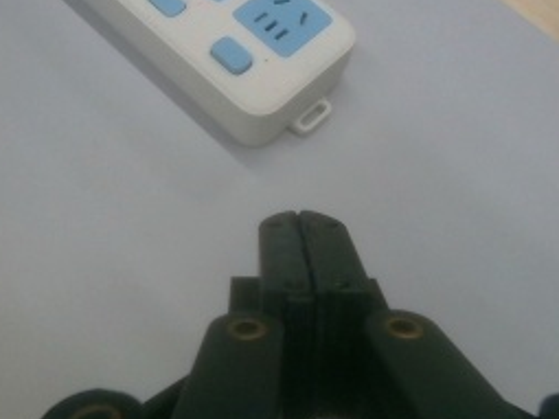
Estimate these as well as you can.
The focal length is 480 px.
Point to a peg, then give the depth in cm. I don't see the peg anywhere in the frame.
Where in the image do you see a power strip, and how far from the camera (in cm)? [215, 38], 21.0 cm
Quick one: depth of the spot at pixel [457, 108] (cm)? Looks like 25.0 cm.
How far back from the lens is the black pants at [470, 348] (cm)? I can't spot any black pants.
